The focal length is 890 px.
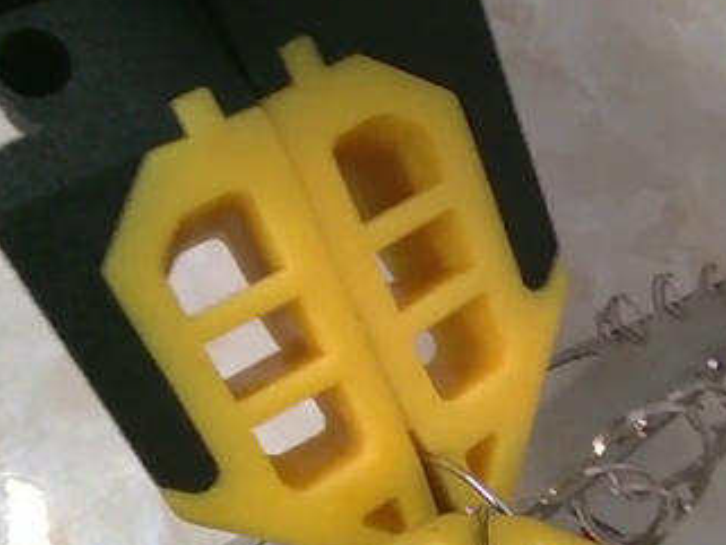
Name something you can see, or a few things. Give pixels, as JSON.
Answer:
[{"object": "keyring", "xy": [711, 378]}]

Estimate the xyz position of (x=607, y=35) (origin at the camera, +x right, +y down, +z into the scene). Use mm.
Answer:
(82, -80, 290)

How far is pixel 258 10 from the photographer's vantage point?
0.086 meters

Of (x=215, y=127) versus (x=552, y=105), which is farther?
(x=552, y=105)

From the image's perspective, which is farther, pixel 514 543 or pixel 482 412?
pixel 482 412

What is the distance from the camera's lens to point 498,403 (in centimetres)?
10.7

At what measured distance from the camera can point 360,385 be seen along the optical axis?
0.099m

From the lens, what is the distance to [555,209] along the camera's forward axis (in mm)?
260

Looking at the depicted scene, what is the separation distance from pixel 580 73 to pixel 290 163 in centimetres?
21.4

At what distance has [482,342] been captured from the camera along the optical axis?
0.109 m

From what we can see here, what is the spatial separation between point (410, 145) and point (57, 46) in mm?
37

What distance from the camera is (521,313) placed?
0.106m

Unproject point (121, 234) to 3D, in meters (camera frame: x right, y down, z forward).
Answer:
(-0.022, -0.004, 0.087)

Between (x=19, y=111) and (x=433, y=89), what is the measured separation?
40 millimetres

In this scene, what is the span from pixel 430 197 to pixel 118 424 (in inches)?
1.54

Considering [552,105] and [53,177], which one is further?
[552,105]

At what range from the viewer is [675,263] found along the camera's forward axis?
0.246 metres

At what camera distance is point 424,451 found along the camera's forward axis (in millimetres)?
105
